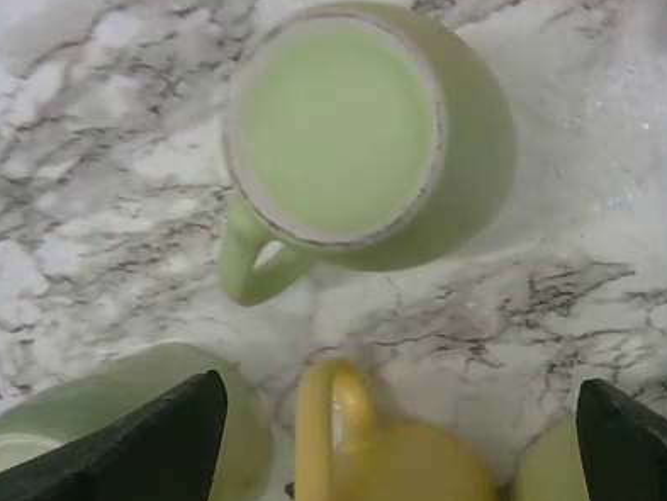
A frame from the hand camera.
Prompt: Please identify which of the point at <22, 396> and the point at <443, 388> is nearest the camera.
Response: the point at <443, 388>

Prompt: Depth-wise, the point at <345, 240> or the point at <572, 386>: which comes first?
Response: the point at <345, 240>

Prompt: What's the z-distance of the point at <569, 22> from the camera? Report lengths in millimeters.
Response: 239mm

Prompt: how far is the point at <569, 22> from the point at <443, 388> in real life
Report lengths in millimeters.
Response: 147mm

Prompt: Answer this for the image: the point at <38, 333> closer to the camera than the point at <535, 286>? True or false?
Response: false

